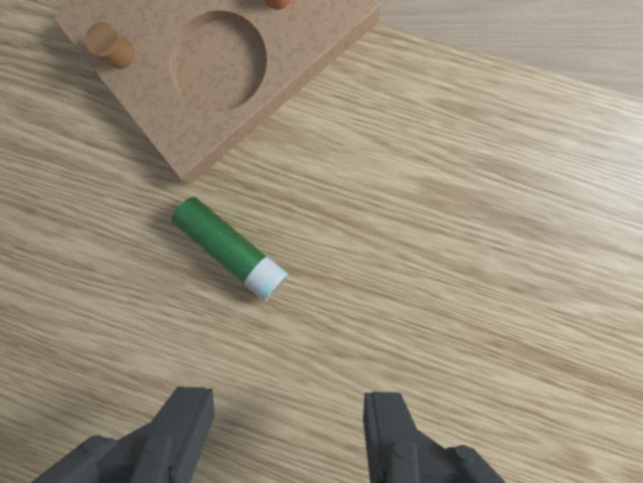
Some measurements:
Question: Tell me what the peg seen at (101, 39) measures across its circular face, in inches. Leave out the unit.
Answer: 0.5

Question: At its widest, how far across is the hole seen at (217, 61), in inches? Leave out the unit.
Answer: 1.6

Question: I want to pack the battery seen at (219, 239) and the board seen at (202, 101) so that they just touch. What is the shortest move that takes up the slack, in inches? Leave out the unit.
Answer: 0.3

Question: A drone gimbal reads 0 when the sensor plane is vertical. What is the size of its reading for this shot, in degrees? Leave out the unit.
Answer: 85

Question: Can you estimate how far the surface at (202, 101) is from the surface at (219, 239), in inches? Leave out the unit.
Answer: 2.3

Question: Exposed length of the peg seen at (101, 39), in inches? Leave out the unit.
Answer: 0.5

